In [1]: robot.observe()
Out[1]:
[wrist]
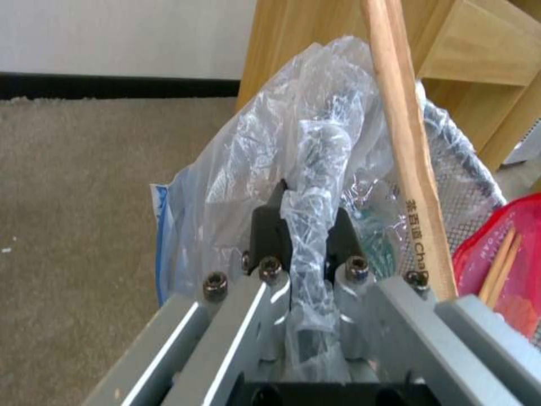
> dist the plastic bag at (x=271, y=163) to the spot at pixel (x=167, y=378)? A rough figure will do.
0.10 meters
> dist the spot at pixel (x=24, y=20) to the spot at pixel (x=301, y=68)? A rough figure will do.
0.72 meters
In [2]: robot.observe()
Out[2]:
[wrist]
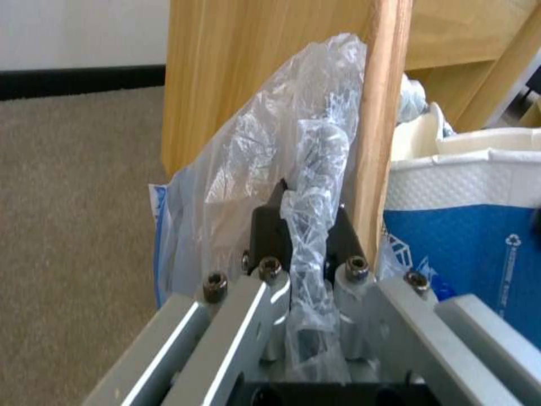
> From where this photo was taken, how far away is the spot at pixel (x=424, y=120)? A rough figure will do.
0.16 meters
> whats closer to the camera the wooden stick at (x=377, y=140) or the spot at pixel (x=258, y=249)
the spot at pixel (x=258, y=249)
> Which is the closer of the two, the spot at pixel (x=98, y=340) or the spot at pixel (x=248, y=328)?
the spot at pixel (x=248, y=328)
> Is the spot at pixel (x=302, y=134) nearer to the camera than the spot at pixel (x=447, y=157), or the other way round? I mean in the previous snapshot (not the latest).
the spot at pixel (x=302, y=134)
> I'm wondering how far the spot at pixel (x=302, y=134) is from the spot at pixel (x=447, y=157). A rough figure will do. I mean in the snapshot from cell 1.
0.11 meters
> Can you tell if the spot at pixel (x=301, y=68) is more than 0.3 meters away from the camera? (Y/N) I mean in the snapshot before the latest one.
N
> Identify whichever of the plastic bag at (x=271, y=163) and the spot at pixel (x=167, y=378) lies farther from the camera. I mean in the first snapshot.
the plastic bag at (x=271, y=163)
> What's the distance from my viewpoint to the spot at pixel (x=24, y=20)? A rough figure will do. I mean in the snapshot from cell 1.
0.57 meters
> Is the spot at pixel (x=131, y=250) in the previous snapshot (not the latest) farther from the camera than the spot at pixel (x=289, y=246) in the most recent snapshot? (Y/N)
Y
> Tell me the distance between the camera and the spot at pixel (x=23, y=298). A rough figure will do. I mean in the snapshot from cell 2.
0.40 meters
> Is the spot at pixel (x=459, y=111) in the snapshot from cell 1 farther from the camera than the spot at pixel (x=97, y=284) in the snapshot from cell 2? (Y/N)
Y
